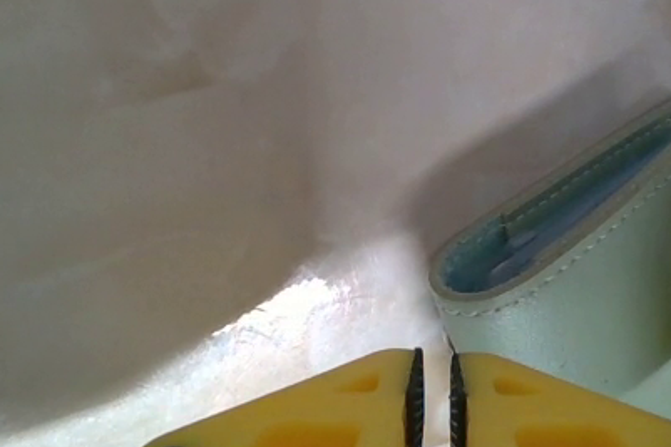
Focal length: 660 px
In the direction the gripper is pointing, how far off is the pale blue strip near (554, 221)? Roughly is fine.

3 cm

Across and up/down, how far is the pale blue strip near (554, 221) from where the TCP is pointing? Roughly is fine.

right 2 cm, up 0 cm

